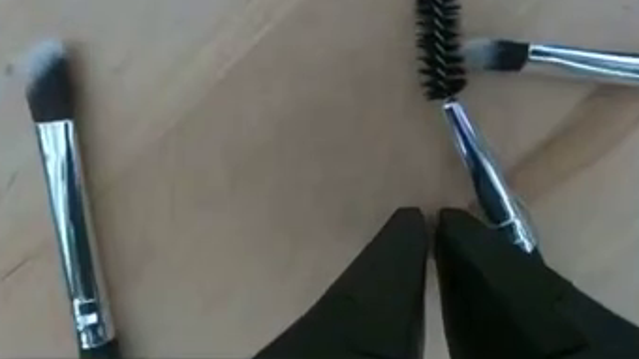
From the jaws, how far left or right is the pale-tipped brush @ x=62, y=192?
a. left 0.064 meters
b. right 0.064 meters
a
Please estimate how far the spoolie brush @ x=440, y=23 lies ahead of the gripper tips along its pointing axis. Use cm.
0.5 centimeters
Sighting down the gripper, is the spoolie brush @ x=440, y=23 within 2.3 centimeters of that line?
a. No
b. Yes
a
